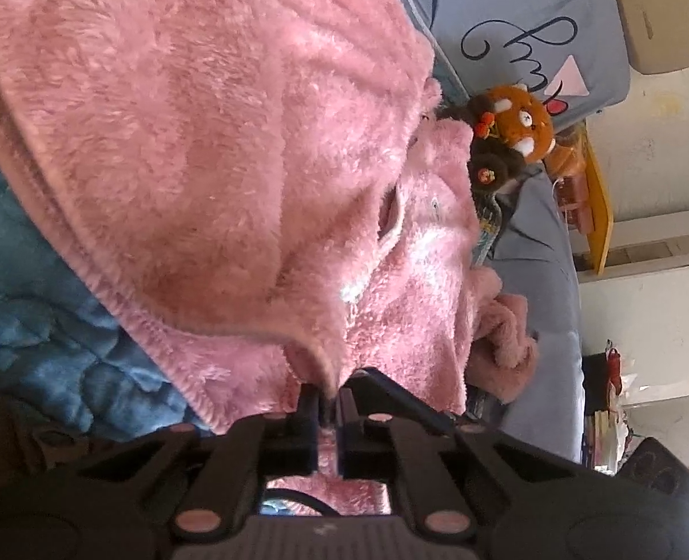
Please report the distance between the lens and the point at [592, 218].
Estimated at 0.854 meters.

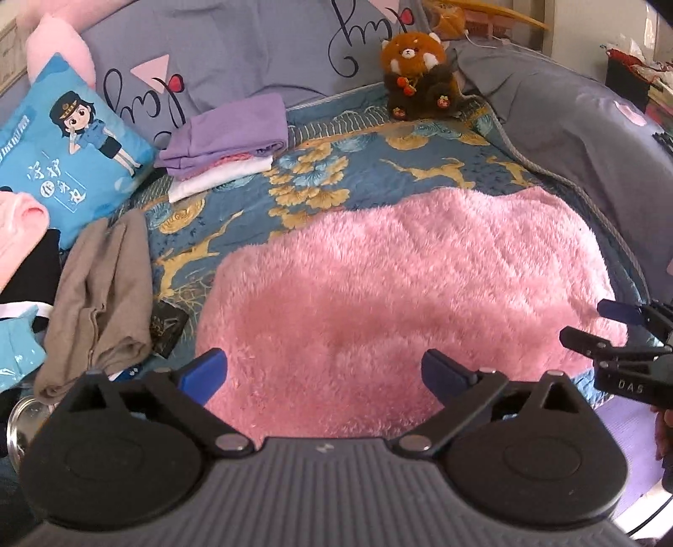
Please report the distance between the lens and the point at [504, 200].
Estimated at 0.340 meters.

